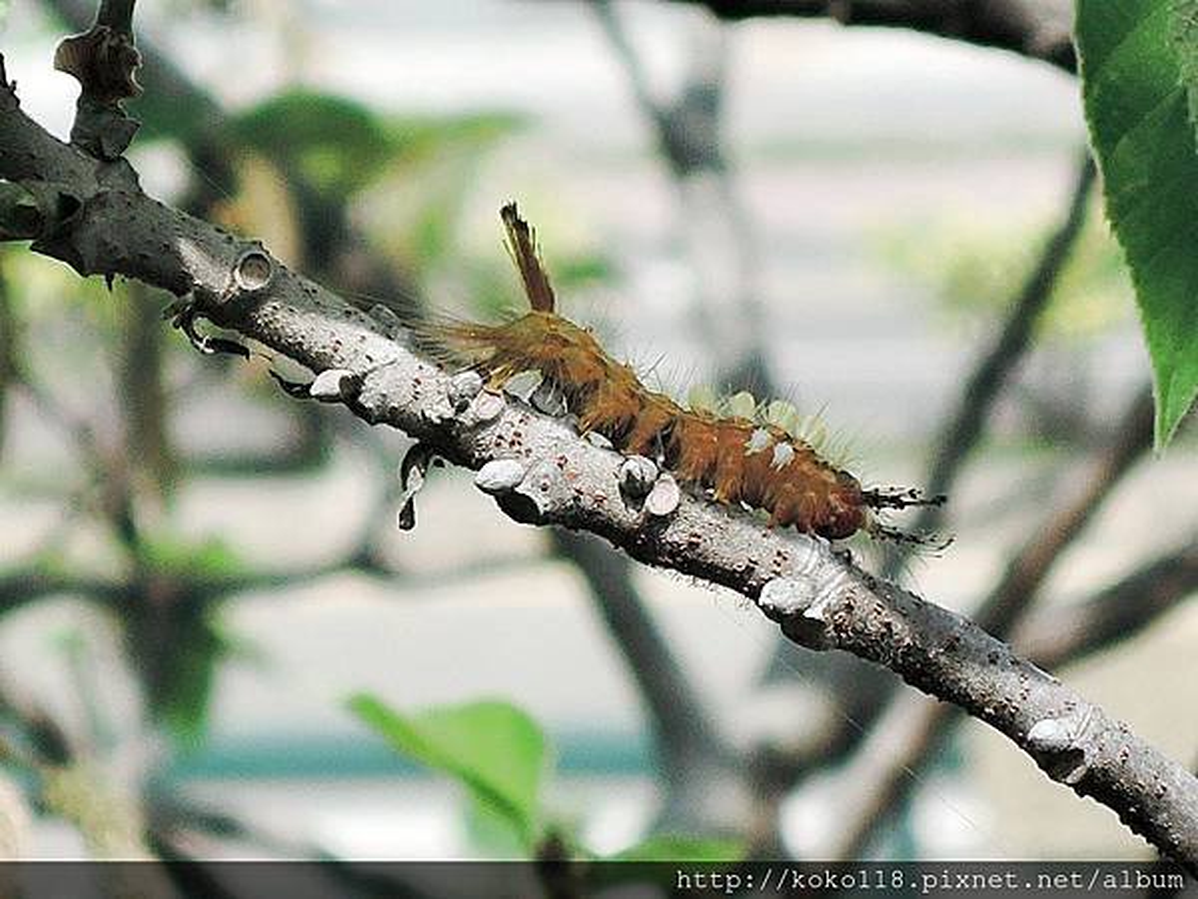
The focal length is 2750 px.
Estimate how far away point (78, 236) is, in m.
0.143
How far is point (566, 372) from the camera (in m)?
0.163
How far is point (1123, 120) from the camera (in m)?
0.152
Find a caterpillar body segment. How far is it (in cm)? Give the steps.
Position in the image: (663, 424)
Edges: (444, 324), (919, 540)
Size in the image = √((919 − 444)² + (540 − 324)²) = 522 px
Actual size ≈ 3.1 cm
Depth = focal length × actual size ÷ size in the image = 2750 × 3.1 ÷ 522 = 16.3 cm
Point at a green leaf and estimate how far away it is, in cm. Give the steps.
Position in the image: (472, 752)
Edges: (360, 694), (540, 788)
Size in the image = √((540 − 360)² + (788 − 694)²) = 203 px
Actual size ≈ 1.6 cm
Depth = focal length × actual size ÷ size in the image = 2750 × 1.6 ÷ 203 = 21.7 cm
